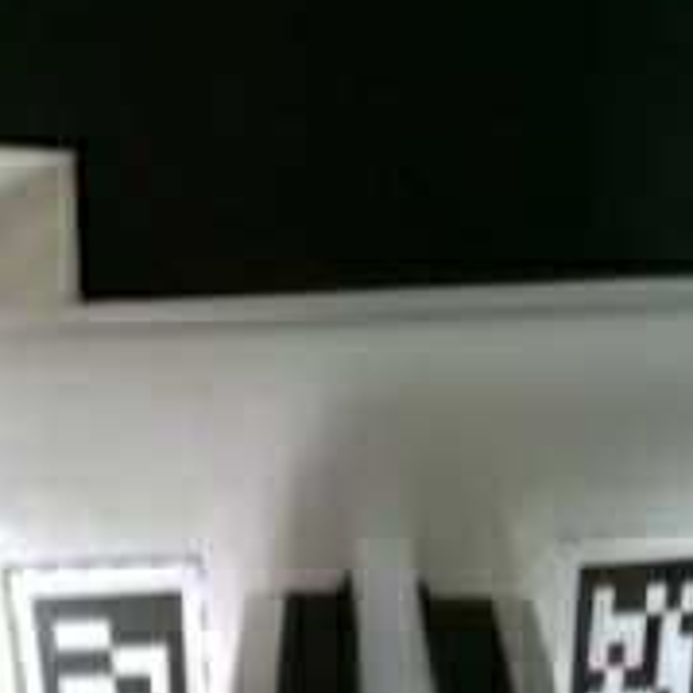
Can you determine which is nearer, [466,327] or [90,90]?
[466,327]

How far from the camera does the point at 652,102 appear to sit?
5.19 inches

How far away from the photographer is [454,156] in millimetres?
132

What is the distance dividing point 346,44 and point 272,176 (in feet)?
0.073

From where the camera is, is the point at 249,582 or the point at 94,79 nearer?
the point at 249,582

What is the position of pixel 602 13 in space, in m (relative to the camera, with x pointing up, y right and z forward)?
(0.039, 0.054, 0.128)

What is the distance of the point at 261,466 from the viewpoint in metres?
0.084

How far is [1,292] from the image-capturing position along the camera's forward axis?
0.097 metres

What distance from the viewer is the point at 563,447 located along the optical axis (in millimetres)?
86

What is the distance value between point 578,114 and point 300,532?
0.276ft

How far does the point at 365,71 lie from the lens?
0.422ft

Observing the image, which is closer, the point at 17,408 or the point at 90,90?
the point at 17,408

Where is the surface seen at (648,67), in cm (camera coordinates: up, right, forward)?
(3.4, 6.4, 13.1)

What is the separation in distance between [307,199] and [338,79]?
0.052 feet

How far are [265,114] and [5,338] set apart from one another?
63 millimetres

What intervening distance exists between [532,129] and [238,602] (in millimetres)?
85

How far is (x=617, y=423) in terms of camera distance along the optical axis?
85 mm

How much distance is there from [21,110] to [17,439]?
0.203 feet

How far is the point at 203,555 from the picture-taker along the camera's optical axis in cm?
8.6

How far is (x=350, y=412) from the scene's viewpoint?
0.273ft

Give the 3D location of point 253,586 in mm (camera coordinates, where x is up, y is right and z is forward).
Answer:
(-19, -13, 87)
